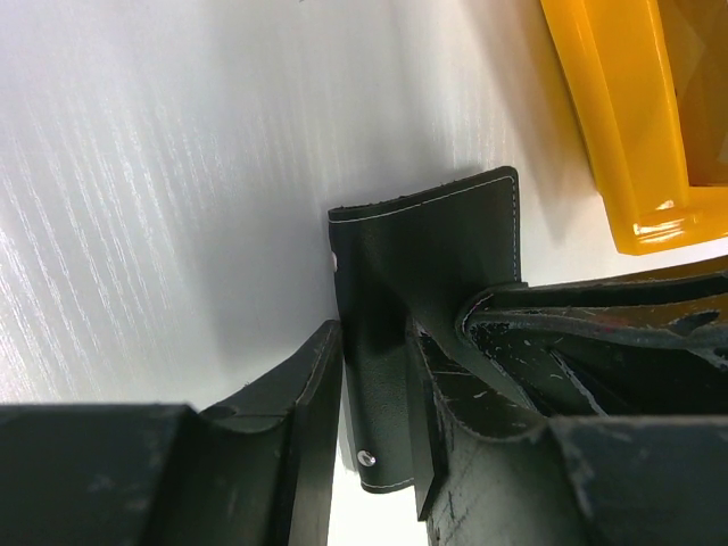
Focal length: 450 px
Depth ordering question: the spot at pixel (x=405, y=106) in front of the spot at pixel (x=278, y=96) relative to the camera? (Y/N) N.
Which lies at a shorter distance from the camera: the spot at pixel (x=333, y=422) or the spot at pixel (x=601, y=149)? spot at pixel (x=333, y=422)
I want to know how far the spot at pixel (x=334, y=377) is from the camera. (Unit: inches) 4.6
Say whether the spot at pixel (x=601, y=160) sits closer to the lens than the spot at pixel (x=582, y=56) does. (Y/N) N.
